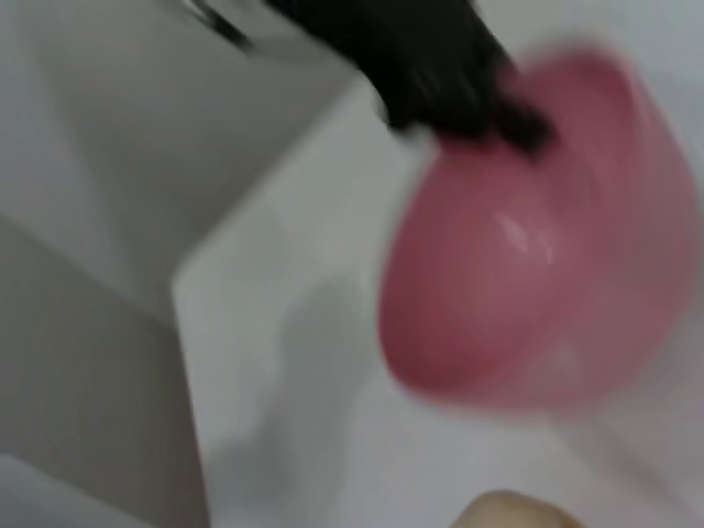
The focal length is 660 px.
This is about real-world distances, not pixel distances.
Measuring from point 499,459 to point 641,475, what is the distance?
7.7 cm

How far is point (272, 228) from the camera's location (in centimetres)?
67.8

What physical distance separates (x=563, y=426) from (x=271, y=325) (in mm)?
304

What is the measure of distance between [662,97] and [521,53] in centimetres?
15.7

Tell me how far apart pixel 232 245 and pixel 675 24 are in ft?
1.515

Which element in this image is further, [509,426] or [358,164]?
[358,164]

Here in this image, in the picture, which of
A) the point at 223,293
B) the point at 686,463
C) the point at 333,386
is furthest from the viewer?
the point at 223,293

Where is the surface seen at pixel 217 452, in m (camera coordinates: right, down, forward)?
(-0.114, 0.151, 0.539)

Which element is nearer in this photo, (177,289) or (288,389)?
(288,389)

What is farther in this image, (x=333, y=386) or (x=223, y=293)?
(x=223, y=293)

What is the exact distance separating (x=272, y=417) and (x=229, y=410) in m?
0.059

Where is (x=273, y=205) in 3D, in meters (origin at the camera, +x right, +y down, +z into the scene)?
(-0.091, -0.064, 0.703)

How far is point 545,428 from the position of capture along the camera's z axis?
0.351 metres

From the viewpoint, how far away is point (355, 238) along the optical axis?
1.869ft

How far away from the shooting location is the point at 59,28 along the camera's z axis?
86.6 centimetres

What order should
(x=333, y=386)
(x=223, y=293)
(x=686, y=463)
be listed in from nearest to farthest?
(x=686, y=463) → (x=333, y=386) → (x=223, y=293)

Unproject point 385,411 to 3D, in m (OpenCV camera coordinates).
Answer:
(0.017, 0.096, 0.439)

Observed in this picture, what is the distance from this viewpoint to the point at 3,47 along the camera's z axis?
0.860 meters

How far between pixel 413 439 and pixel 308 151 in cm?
39.5

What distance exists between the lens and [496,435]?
37.0 cm

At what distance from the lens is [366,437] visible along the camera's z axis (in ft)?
1.439

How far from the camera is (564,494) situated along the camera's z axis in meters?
0.327

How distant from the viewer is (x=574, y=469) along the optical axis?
0.329 metres
